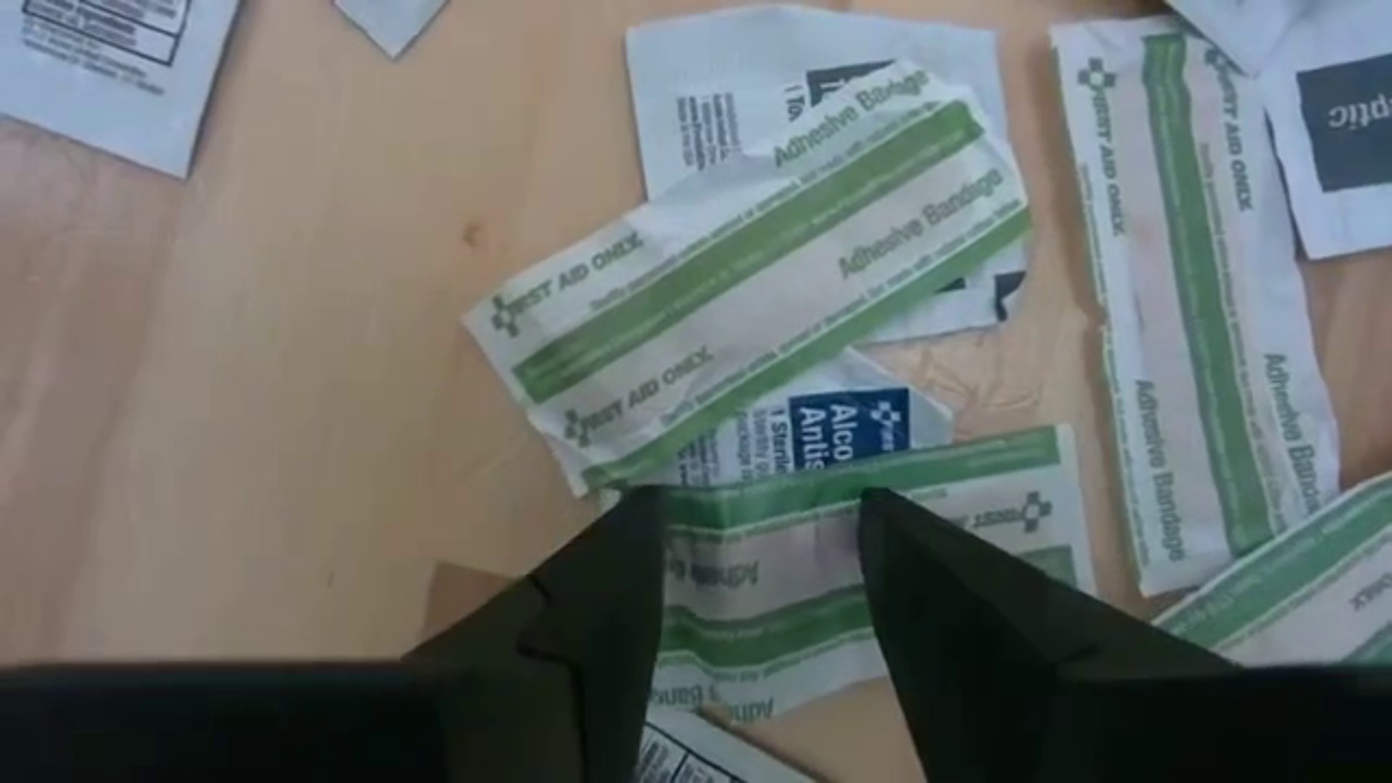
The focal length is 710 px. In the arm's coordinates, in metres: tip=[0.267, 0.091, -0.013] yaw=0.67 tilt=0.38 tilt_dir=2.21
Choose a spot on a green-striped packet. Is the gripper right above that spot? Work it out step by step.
Green-striped packet: at (792, 553)
Going straight down, the gripper lands at: (768, 516)
Error right in the picture ≈ 0.003 m
Error up in the picture ≈ -0.005 m
Picture right, in the arm's axes = (cos(yaw), sin(yaw)) = (cos(0.67), sin(0.67)) = (0.784, 0.621)
Picture up, in the arm's axes = (-sin(yaw), cos(yaw)) = (-0.621, 0.784)
Move = error right × picture right + error up × picture up = 0.003 × (0.784, 0.621) + (-0.005) × (-0.621, 0.784) = (0.005, -0.002) m
Target = tip + move = (0.267, 0.091) + (0.005, -0.002) = (0.272, 0.089) m
Length of the move = √(0.005² + (-0.002)²) = 0.005 m
Lined up (within 0.02 m)? 0.005 < 0.02, so yes
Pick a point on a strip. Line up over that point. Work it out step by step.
Strip: at (762, 286)
Going straight down, the gripper lands at: (768, 516)
Error right in the picture ≈ -0.002 m
Error up in the picture ≈ 0.036 m
Picture right, in the arm's axes = (cos(yaw), sin(yaw)) = (cos(0.67), sin(0.67)) = (0.784, 0.621)
Picture up, in the arm's axes = (-sin(yaw), cos(yaw)) = (-0.621, 0.784)
Move = error right × picture right + error up × picture up = -0.002 × (0.784, 0.621) + 0.036 × (-0.621, 0.784) = (-0.024, 0.027) m
Target = tip + move = (0.267, 0.091) + (-0.024, 0.027) = (0.243, 0.118) m
Length of the move = √((-0.024)² + 0.027²) = 0.036 m
Lined up before moving (within 0.02 m)? 0.036 ≥ 0.02, so no
